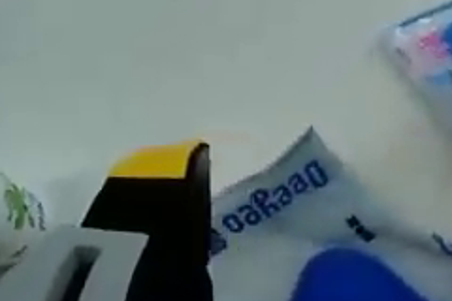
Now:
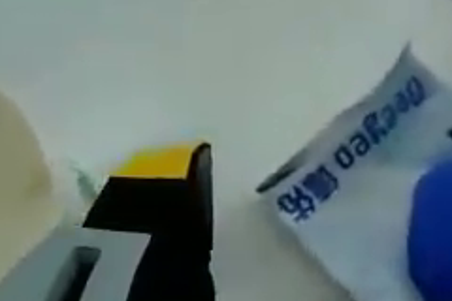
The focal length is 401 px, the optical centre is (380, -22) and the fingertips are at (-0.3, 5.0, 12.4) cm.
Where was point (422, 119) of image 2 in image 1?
[321, 202]
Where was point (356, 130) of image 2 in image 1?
[246, 202]
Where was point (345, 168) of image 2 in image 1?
[235, 233]
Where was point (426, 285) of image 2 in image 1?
out of view
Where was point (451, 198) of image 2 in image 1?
[337, 286]
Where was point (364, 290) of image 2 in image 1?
out of view
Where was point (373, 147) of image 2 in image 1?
[265, 220]
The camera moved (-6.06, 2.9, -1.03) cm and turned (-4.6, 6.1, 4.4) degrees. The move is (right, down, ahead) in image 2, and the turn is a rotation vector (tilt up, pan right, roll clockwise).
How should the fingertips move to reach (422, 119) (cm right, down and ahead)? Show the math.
Match in image 1: (321, 202)
Lens distortion: large, but it has little effect on this depth
Without the rotation = (321, 202) rotated by (4.6, -6.1, -4.4) degrees = (296, 171)
Shift in x = 296 - 422 = -126 px
Pixels from centre = 296 - 380 = -84 px
Depth = (focal length * move right - pixels from centre * move ahead) / shift = (401 * (-6.06) - (-84) * (-1.03)) / (-126) = (-2430.06 - 86.52) / (-126) = -2516.58 / (-126) = 20.0 cm
Right of the camera ~ 2.2 cm
Down from the camera ~ 7.4 cm
From the fingertips = (right, down, depth) - fingertips = (2.2, 7.4, 20.0) - (-0.3, 5.0, 12.4) = (2.5, 2.4, 7.6) cm
Between the fingers? no
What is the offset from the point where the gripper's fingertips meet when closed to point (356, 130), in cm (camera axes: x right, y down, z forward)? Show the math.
Match in image 1: (246, 202)
Lens distortion: too large to triangulate
Depth ~ 16.9 cm
Right of the camera ~ -1.0 cm
Down from the camera ~ 6.8 cm
From the fingertips = (right, down, depth) - fingertips = (-1.0, 6.8, 16.9) - (-0.3, 5.0, 12.4) = (-0.7, 1.8, 4.5) cm
Between the fingers? no
